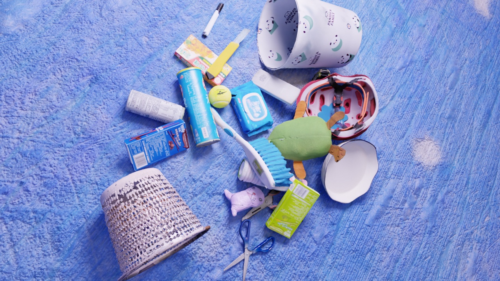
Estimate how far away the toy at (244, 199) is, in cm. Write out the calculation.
Opposite edges: (230, 208), (264, 196)
Actual size across the line of sight ≈ 9.9 cm
Size in the image = √((264 − 230)² + (208 − 196)²) = 36 px
Focal length ≈ 360 px
Depth = focal length × actual size ÷ size in the image = 360 × 9.9 ÷ 36 = 99.0 cm
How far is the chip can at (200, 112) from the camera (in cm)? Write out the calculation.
Opposite edges: (187, 67), (208, 145)
Actual size across the line of sight ≈ 22.0 cm
Size in the image = √((208 − 187)² + (145 − 67)²) = 81 px
Depth = focal length × actual size ÷ size in the image = 360 × 22.0 ÷ 81 = 97.8 cm
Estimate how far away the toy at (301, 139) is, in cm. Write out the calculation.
Opposite edges: (284, 158), (344, 112)
Actual size across the line of sight ≈ 21.2 cm
Size in the image = √((344 − 284)² + (158 − 112)²) = 76 px
Depth = focal length × actual size ÷ size in the image = 360 × 21.2 ÷ 76 = 100.4 cm
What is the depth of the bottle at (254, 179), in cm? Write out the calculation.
Opposite edges: (241, 161), (307, 185)
Actual size across the line of sight ≈ 20.0 cm
Size in the image = √((307 − 241)² + (185 − 161)²) = 70 px
Depth = focal length × actual size ÷ size in the image = 360 × 20.0 ÷ 70 = 102.9 cm
